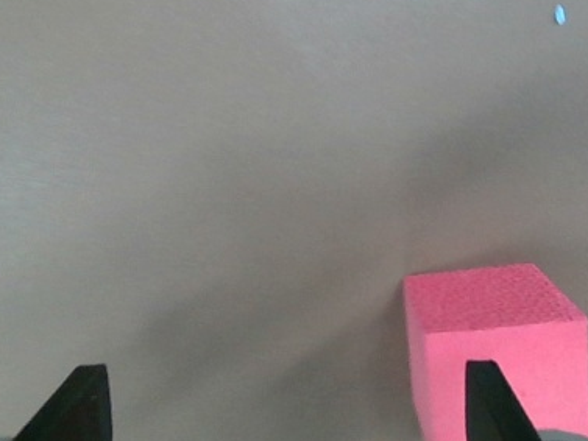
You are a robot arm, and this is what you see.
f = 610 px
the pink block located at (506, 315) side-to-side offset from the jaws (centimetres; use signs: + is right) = 8.0
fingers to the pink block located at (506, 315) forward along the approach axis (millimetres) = 66
